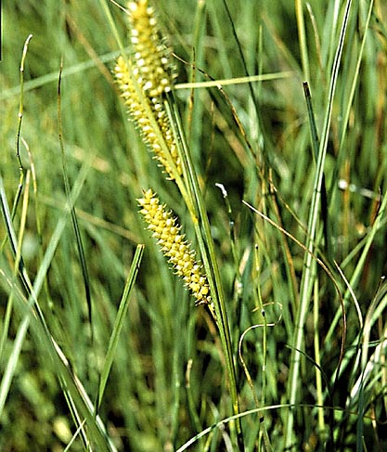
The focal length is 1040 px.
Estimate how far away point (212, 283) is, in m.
0.317
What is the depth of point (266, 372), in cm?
38.6
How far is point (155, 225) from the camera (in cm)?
30.3
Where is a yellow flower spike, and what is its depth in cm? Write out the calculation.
Pixel: (145, 119)
Edge pixels: (117, 59), (179, 174)
Apparent span = √((179 − 117)² + (174 − 59)²) = 131 px
True span ≈ 3.9 cm
Depth = focal length × true span ÷ apparent span = 1040 × 3.9 ÷ 131 = 31.0 cm
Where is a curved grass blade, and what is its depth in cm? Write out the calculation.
Pixel: (118, 324)
Edge pixels: (96, 411), (140, 244)
Apparent span = √((140 − 96)² + (411 − 244)²) = 173 px
True span ≈ 5.4 cm
Depth = focal length × true span ÷ apparent span = 1040 × 5.4 ÷ 173 = 32.5 cm
